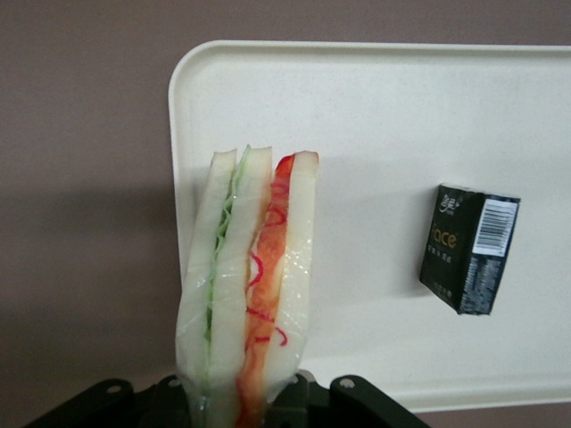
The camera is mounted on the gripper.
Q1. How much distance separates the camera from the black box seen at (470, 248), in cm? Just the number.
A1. 20.5

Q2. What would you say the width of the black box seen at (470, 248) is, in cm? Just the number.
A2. 5.2

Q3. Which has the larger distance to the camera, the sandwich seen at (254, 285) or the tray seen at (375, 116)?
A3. tray

